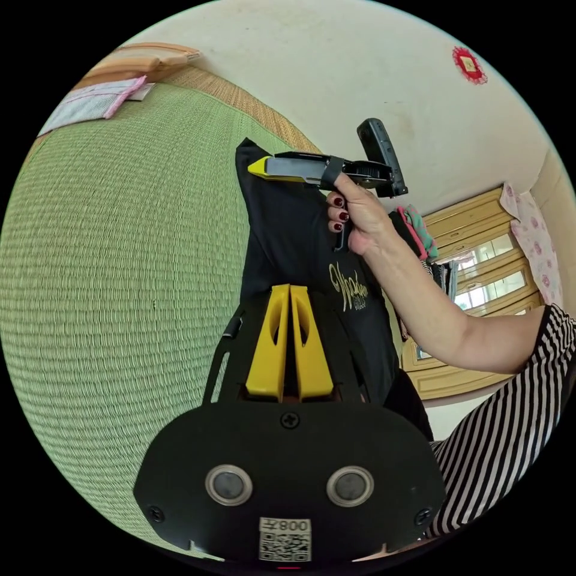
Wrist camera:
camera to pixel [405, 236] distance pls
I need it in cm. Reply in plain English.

The range from the camera to pixel [405, 236] is 108.5 centimeters.

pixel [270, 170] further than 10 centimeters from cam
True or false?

true

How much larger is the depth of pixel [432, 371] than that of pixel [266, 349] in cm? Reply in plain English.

Depth-wise, pixel [432, 371] exceeds pixel [266, 349] by 114.8 centimeters.

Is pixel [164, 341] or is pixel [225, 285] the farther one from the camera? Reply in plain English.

For pixel [164, 341] versus pixel [225, 285], the deeper object is pixel [225, 285].

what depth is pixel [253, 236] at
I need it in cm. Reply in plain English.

Along the camera's viewing axis, pixel [253, 236] is 18.7 centimeters out.

